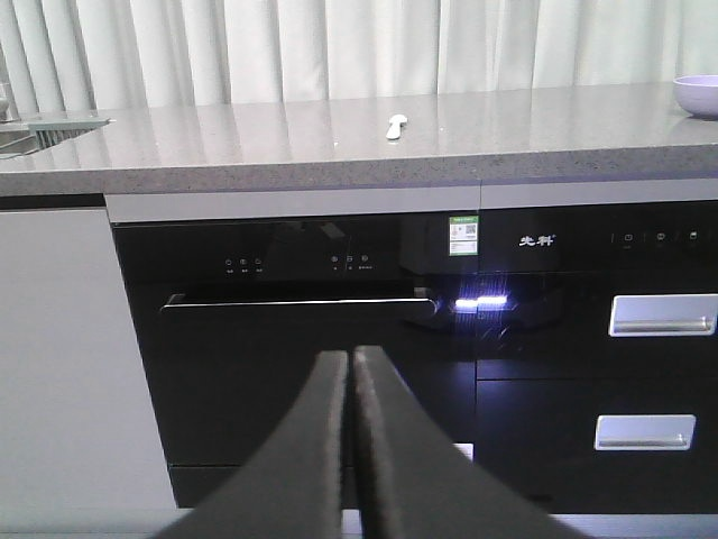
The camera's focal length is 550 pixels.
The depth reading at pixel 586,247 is 86.0 centimeters.
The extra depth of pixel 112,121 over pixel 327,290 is 37.1 centimeters.
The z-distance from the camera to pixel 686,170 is 78.6 centimeters.
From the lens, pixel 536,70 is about 135.0 centimeters away.
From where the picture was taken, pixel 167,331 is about 95.8 centimeters away.
